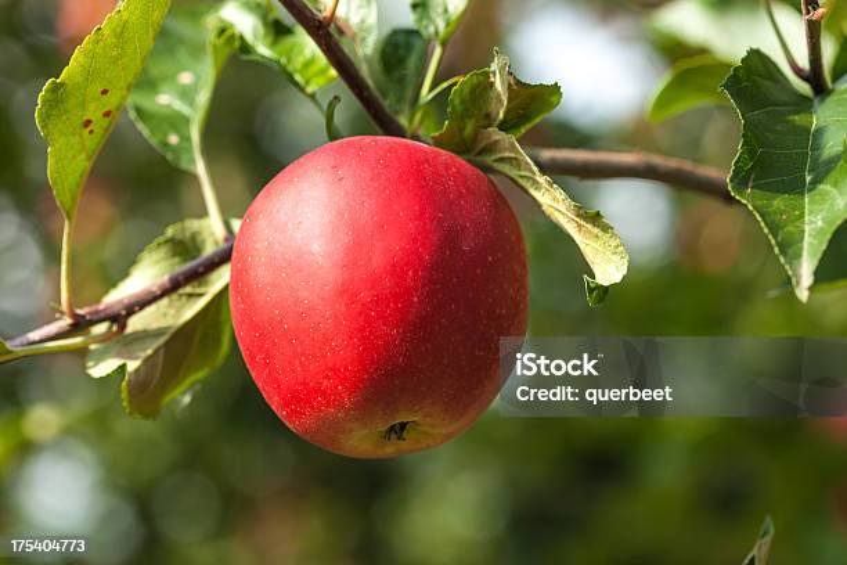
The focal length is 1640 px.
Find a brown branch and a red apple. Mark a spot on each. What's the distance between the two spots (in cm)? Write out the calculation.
Brown branch: at (126, 301), depth ≈ 42.8 cm
Red apple: at (377, 295), depth ≈ 37.2 cm
Gap in the image plane ≈ 6.7 cm
Depth gap = 42.8 - 37.2 = 5.6 cm
Total distance = sqrt(gap in the image plane^2 + depth gap^2) = sqrt(6.7^2 + 5.6^2) = 8.7 cm
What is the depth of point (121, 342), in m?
0.434
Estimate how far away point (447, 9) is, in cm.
45.3
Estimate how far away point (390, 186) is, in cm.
37.8
